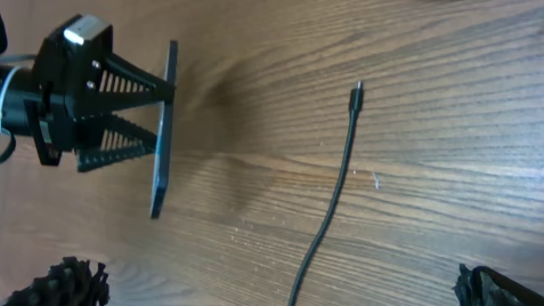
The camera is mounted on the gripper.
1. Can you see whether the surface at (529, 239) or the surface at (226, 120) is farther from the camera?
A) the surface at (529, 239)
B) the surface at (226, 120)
B)
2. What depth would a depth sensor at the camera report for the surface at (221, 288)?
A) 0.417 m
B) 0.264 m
A)
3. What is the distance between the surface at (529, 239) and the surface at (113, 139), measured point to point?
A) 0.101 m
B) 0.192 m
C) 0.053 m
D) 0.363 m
D)
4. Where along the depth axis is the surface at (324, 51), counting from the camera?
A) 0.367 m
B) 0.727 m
A)
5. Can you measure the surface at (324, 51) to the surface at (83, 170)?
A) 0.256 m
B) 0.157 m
A)
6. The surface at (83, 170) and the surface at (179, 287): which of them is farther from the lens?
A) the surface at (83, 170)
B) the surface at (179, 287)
B)
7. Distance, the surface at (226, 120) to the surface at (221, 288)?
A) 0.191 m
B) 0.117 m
A)
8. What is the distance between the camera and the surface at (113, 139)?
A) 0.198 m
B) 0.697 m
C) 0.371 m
C)
